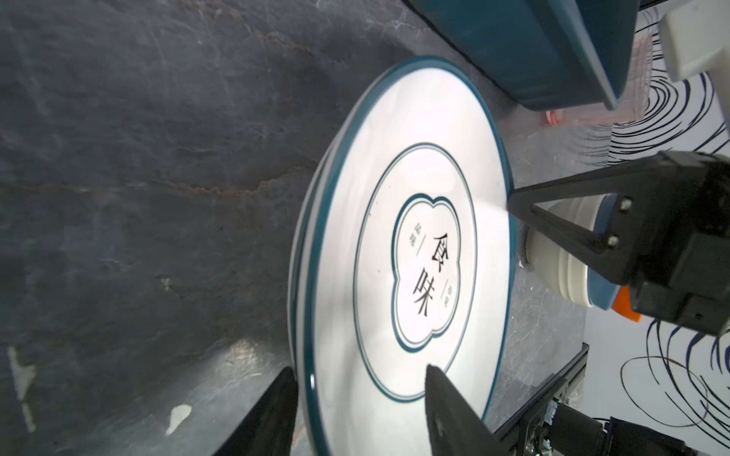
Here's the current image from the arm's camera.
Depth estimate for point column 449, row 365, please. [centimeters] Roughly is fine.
19 centimeters
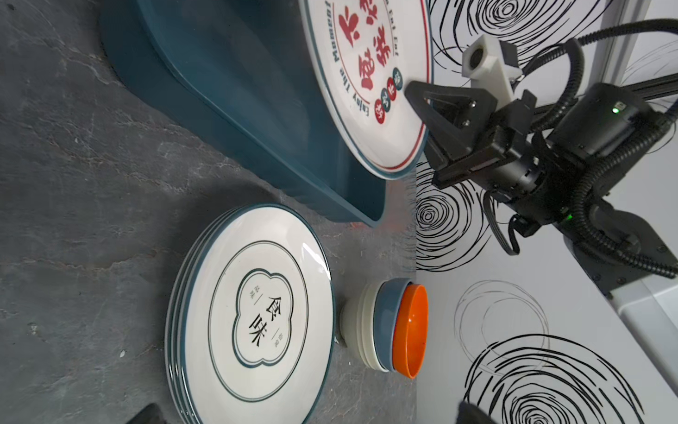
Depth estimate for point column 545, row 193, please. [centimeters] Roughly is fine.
33 centimeters
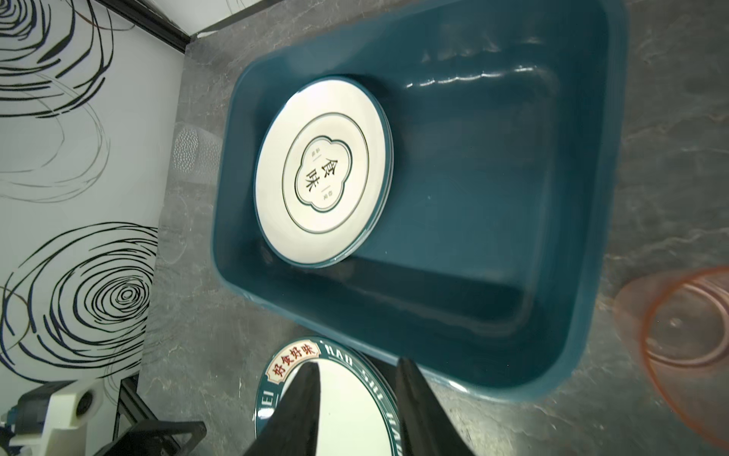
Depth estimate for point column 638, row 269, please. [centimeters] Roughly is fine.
17 centimeters
